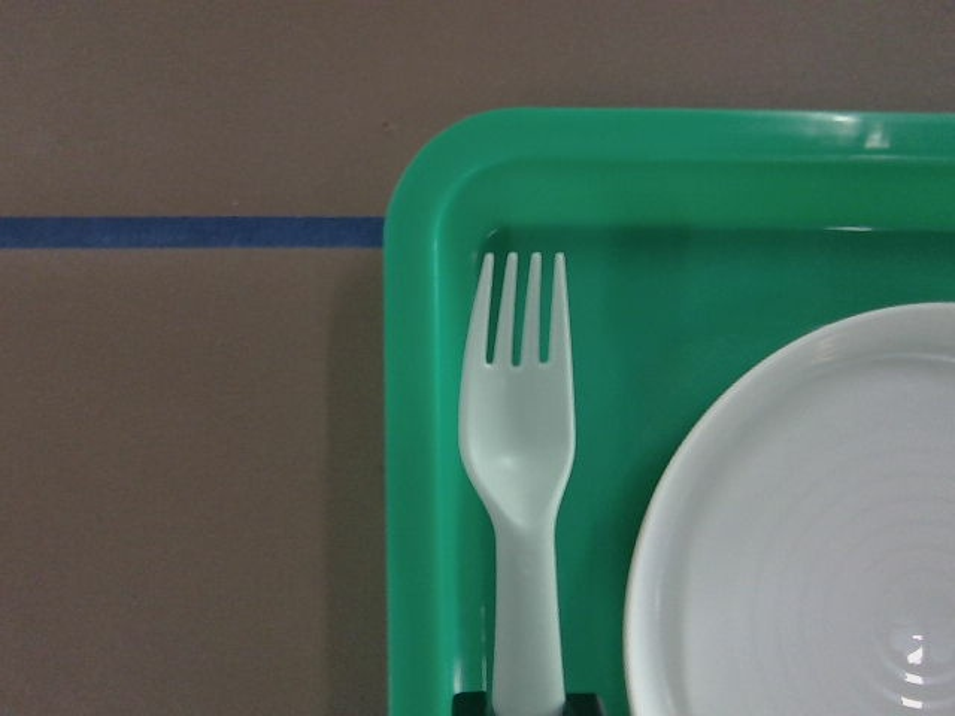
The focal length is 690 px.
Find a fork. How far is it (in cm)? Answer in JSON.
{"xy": [515, 410], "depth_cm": 16.0}
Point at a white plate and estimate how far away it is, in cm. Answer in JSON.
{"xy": [791, 589], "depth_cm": 19.6}
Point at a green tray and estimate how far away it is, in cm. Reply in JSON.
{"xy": [718, 234], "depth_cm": 21.1}
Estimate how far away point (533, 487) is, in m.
0.149
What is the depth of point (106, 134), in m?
0.213
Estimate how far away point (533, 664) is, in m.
0.143
